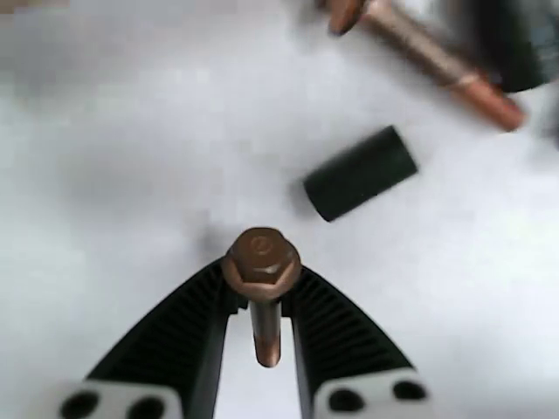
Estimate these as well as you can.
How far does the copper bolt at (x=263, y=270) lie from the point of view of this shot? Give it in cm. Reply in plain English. The copper bolt at (x=263, y=270) has a depth from the camera of 10.0 centimeters.
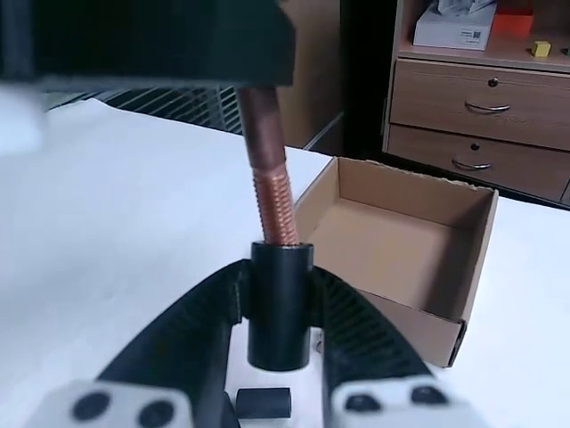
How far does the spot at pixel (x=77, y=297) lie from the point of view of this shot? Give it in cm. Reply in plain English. The spot at pixel (x=77, y=297) has a depth from the camera of 35.0 centimeters.
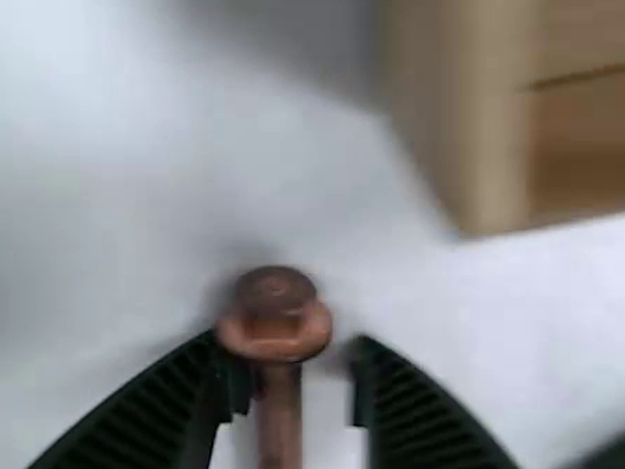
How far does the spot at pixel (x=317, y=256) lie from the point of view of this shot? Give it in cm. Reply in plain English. The spot at pixel (x=317, y=256) has a depth from the camera of 13.2 centimeters.
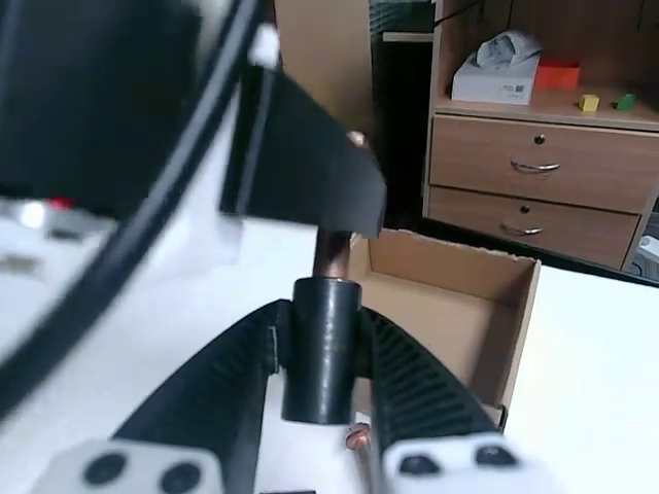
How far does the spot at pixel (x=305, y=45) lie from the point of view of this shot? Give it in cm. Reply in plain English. The spot at pixel (x=305, y=45) has a depth from the camera of 108.4 centimeters.
